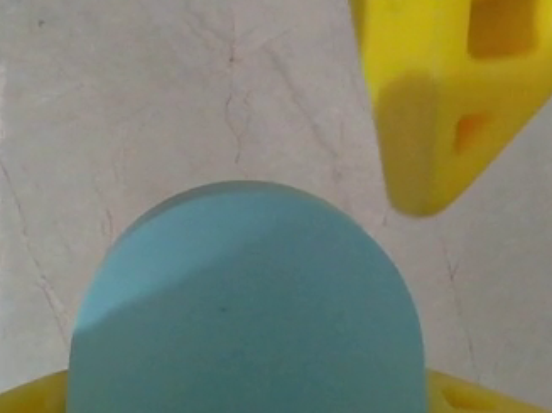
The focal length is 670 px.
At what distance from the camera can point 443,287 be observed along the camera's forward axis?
31.7 centimetres

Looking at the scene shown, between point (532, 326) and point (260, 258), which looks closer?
point (260, 258)

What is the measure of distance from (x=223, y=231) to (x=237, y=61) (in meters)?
0.27

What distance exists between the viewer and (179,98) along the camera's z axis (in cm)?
32.2

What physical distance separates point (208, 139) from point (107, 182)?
0.05m

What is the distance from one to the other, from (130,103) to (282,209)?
0.26m

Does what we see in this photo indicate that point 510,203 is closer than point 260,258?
No

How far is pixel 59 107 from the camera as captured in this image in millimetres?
318

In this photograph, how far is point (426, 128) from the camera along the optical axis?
8.6cm

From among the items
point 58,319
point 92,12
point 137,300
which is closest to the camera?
point 137,300

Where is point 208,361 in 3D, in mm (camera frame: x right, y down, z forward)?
(-7, 17, 72)

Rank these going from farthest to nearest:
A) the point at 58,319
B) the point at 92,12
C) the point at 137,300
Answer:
the point at 92,12, the point at 58,319, the point at 137,300

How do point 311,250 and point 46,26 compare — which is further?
point 46,26

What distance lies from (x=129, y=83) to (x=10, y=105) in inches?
2.33

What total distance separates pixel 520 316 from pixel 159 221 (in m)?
0.28

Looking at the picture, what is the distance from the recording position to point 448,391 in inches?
3.36

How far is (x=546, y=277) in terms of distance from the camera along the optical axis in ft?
1.05

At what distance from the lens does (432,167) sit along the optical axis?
8.8 centimetres

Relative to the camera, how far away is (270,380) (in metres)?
0.07

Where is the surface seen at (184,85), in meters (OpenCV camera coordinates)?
(-0.045, -0.060, 0.323)

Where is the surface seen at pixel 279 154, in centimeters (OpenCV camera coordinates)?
(0.1, -2.6, 32.1)

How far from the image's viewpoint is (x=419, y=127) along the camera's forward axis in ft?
0.28

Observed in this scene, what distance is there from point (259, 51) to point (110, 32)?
2.97 inches
